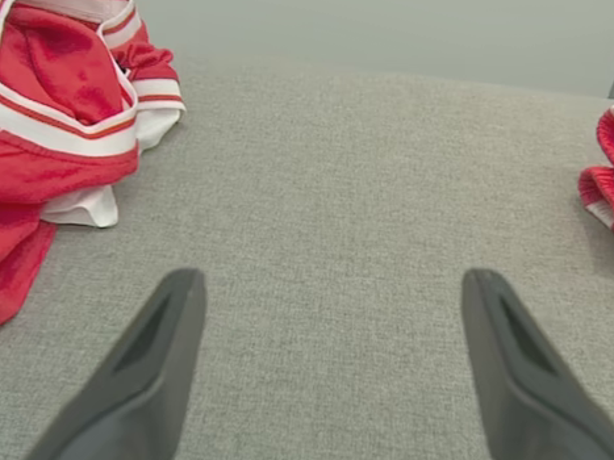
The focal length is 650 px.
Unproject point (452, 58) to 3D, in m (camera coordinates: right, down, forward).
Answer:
(0.184, -0.215, 0.814)

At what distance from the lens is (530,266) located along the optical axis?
0.306 metres

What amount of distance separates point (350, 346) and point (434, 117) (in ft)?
0.743

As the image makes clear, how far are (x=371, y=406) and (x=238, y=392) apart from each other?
50mm

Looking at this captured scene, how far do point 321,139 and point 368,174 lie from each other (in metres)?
0.048

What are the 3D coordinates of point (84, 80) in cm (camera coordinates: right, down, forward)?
(-11.0, -7.4, 32.2)

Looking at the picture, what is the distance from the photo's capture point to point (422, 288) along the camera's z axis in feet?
0.950

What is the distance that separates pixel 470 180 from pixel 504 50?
1.648 feet

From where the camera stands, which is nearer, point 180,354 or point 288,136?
point 180,354

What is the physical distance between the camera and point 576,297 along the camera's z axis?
11.42 inches

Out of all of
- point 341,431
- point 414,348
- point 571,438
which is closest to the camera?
point 571,438

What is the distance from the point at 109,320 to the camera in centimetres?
26.4

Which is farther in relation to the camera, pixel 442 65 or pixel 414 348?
pixel 442 65

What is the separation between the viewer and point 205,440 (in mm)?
225

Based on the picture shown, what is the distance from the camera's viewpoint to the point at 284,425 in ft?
0.759

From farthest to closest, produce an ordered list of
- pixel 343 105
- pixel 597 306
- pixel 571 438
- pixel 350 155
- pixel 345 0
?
pixel 345 0 → pixel 343 105 → pixel 350 155 → pixel 597 306 → pixel 571 438

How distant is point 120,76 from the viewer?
13.09 inches

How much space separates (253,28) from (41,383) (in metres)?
0.655

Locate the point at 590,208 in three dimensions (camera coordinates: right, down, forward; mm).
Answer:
(153, -12, 345)

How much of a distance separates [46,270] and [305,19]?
60.0cm

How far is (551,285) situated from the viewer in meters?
0.295

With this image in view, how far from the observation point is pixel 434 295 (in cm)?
28.6

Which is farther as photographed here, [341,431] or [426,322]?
[426,322]
